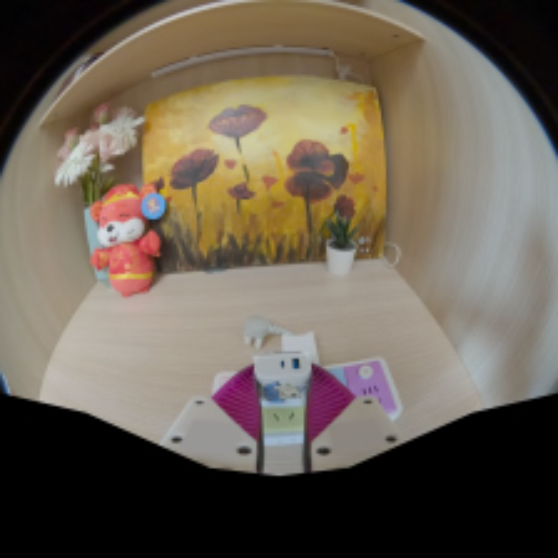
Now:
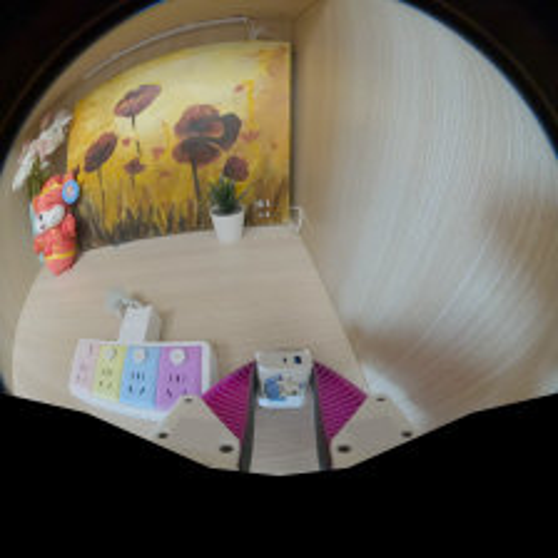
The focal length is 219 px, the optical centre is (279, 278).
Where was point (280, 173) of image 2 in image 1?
[379, 213]
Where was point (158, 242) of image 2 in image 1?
[263, 272]
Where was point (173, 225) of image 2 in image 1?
[281, 256]
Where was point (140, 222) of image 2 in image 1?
[245, 250]
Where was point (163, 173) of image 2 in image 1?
[274, 203]
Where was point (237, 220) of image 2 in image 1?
[351, 255]
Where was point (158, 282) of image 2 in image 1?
[287, 311]
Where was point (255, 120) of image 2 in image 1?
[359, 163]
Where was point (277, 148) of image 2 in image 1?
[377, 190]
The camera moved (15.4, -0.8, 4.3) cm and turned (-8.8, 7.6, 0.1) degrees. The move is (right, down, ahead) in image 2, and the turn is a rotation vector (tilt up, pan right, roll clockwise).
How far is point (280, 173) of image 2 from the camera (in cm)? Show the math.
Same point in image 1: (379, 213)
Lens distortion: too large to triangulate
Estimated depth ≈ 36.5 cm
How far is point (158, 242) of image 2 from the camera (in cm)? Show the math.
Same point in image 1: (263, 272)
Lens distortion: too large to triangulate
Estimated depth ≈ 37.7 cm
